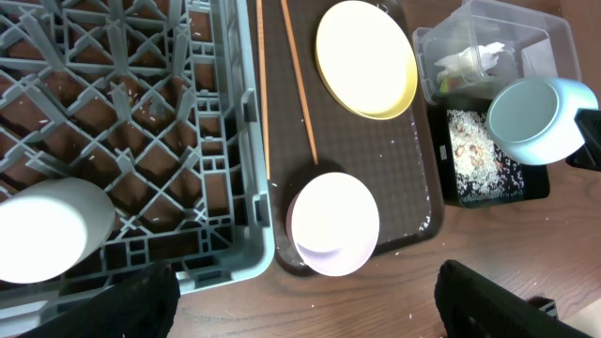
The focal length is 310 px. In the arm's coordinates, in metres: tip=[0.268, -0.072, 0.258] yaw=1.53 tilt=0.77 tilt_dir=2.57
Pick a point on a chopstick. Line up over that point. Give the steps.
Chopstick: pixel (305, 114)
Going straight down, the gripper lands at: (192, 241)
Error right in the image: about 0.132 m
Error up in the image: about 0.165 m
Image right, in the arm's axes = (cos(yaw), sin(yaw)) = (cos(1.53), sin(1.53)) = (0.041, 0.999)
Image up, in the arm's axes = (-sin(yaw), cos(yaw)) = (-0.999, 0.041)
Move = error right * image right + error up * image up = 0.132 * (0.041, 0.999) + 0.165 * (-0.999, 0.041) = (-0.159, 0.139) m
New position = tip + move = (0.268, -0.072) + (-0.159, 0.139) = (0.109, 0.067) m
Distance to move = sqrt((-0.159)^2 + 0.139^2) = 0.211 m
Lined up already (within 0.02 m)? 0.211 >= 0.02, so no
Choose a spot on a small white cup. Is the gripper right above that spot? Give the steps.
Small white cup: pixel (57, 216)
Going straight down, the gripper lands at: (192, 241)
Error right in the image: about -0.098 m
Error up in the image: about 0.020 m
Image right, in the arm's axes = (cos(yaw), sin(yaw)) = (cos(1.53), sin(1.53)) = (0.041, 0.999)
Image up, in the arm's axes = (-sin(yaw), cos(yaw)) = (-0.999, 0.041)
Move = error right * image right + error up * image up = -0.098 * (0.041, 0.999) + 0.020 * (-0.999, 0.041) = (-0.024, -0.097) m
New position = tip + move = (0.268, -0.072) + (-0.024, -0.097) = (0.244, -0.169) m
Distance to move = sqrt((-0.024)^2 + (-0.097)^2) = 0.100 m
Lined up (within 0.02 m)? 0.100 >= 0.02, so no
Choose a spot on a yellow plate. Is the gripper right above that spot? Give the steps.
Yellow plate: pixel (363, 52)
Going straight down, the gripper lands at: (192, 241)
Error right in the image: about 0.229 m
Error up in the image: about 0.282 m
Image right, in the arm's axes = (cos(yaw), sin(yaw)) = (cos(1.53), sin(1.53)) = (0.041, 0.999)
Image up, in the arm's axes = (-sin(yaw), cos(yaw)) = (-0.999, 0.041)
Move = error right * image right + error up * image up = 0.229 * (0.041, 0.999) + 0.282 * (-0.999, 0.041) = (-0.272, 0.240) m
New position = tip + move = (0.268, -0.072) + (-0.272, 0.240) = (-0.004, 0.168) m
Distance to move = sqrt((-0.272)^2 + 0.240^2) = 0.363 m
Lined up (within 0.02 m)? 0.363 >= 0.02, so no
